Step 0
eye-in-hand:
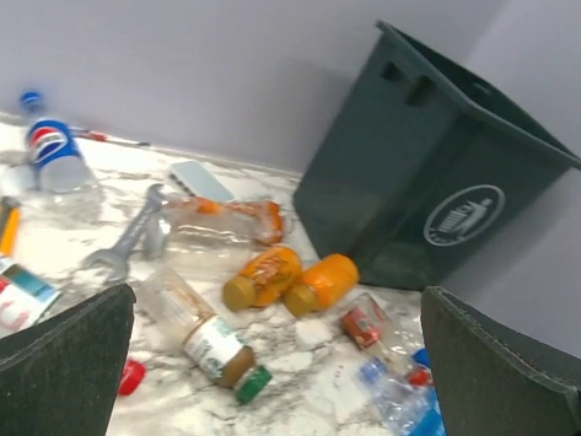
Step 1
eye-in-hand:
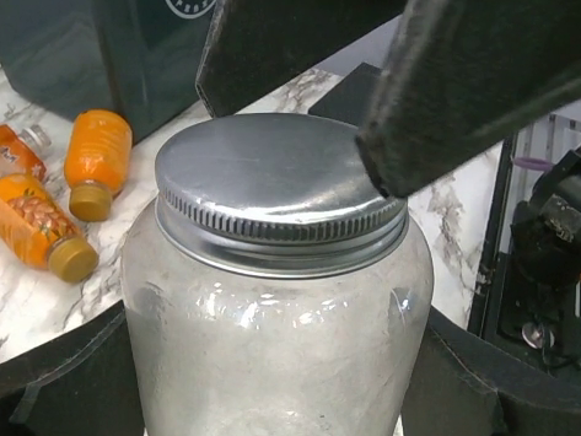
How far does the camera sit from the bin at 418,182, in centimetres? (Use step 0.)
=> 65 cm
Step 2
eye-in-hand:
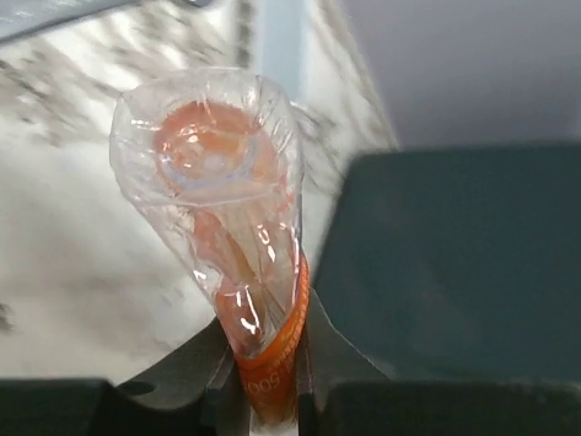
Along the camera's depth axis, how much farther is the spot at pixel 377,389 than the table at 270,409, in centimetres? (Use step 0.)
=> 10 cm
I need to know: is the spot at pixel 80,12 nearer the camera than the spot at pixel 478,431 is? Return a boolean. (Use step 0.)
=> false
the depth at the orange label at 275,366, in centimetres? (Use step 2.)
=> 11 cm
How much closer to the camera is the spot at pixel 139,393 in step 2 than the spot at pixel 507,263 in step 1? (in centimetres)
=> 43 cm
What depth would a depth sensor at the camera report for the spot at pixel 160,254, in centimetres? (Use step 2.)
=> 28 cm
